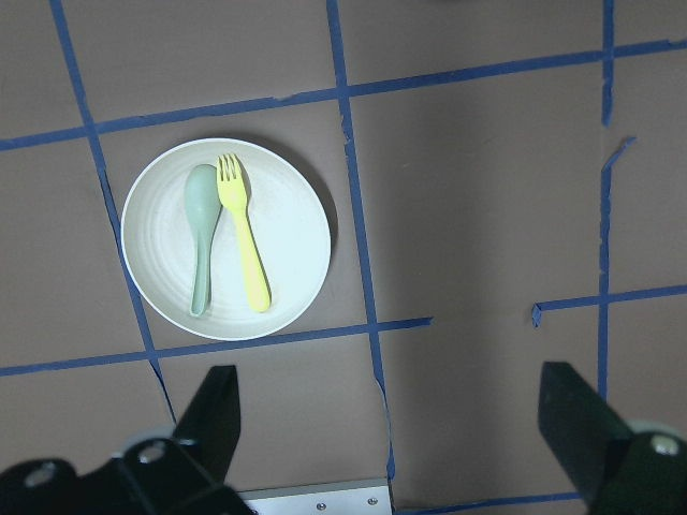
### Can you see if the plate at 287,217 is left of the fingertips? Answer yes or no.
Yes

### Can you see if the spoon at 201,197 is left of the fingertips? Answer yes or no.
Yes

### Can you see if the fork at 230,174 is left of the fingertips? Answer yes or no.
Yes

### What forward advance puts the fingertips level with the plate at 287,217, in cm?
33.5 cm

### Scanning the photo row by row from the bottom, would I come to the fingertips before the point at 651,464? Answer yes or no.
No

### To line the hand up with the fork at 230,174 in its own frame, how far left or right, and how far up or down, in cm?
13.2 cm left / 4.9 cm up

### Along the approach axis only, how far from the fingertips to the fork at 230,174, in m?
0.320 m

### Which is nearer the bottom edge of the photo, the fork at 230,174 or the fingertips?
The fingertips

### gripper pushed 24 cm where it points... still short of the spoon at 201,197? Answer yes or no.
Yes

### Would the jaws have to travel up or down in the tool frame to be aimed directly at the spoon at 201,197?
Up

